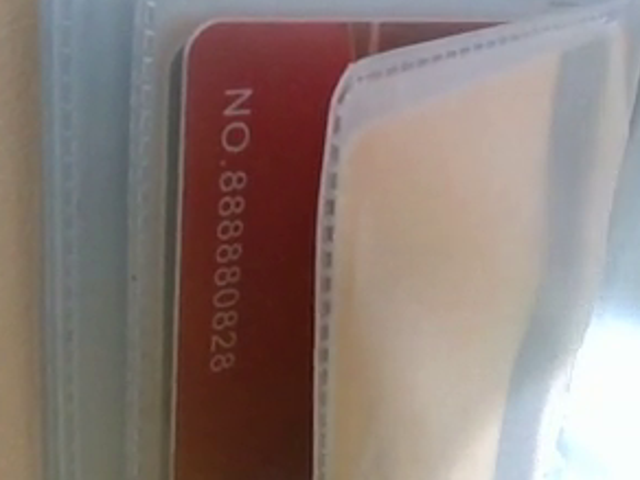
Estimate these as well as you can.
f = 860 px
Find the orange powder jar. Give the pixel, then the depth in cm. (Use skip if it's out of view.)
skip

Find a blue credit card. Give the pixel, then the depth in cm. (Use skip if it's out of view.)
skip

is the camera less than 4.4 centimeters away from the spot at pixel (69,154)
Reply YES or NO.
NO.

At which pixel can you see a red credit card, and how far away, in cm? (Use skip if it's out of view.)
(237,347), 8.5 centimeters

Check whether the spot at pixel (509,55) lies at a greater depth than the spot at pixel (75,33). Reply YES or NO.
YES.

